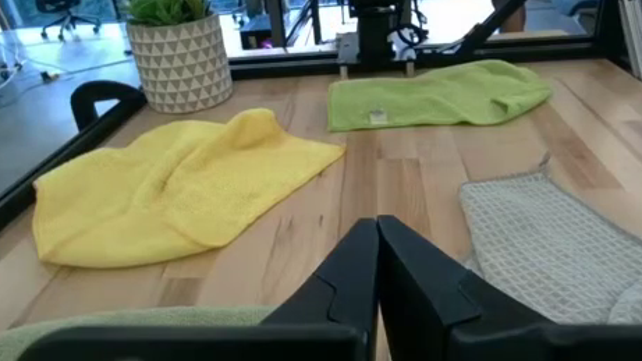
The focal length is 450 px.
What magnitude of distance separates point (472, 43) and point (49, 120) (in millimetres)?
3238

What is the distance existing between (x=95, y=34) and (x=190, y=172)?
5.208 meters

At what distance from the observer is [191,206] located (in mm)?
437

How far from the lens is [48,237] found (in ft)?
1.382

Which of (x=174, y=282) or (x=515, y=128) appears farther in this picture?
(x=515, y=128)

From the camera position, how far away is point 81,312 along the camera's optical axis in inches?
13.20

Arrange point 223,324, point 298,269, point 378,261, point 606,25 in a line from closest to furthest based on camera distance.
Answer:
point 378,261, point 223,324, point 298,269, point 606,25

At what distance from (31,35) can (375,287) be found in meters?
5.917

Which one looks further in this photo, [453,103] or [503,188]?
[453,103]

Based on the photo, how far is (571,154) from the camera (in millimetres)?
453

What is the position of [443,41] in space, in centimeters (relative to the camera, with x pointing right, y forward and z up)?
(21.6, 77.8, 24.6)

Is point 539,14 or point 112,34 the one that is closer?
point 539,14

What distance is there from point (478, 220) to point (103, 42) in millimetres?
5181

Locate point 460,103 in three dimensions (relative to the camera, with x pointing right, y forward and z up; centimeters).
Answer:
(18.1, 57.6, 10.0)

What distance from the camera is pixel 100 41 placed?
15.593ft

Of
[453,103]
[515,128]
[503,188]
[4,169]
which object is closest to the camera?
[503,188]

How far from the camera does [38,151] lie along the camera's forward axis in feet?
8.917

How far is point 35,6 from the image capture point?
449.7cm

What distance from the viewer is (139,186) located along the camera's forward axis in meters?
0.469

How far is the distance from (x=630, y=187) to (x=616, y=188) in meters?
0.013

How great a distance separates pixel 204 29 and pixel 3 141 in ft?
9.654

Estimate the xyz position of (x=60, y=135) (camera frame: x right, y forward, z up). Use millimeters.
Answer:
(-1657, 2882, 286)

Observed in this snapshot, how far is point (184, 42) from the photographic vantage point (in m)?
0.603
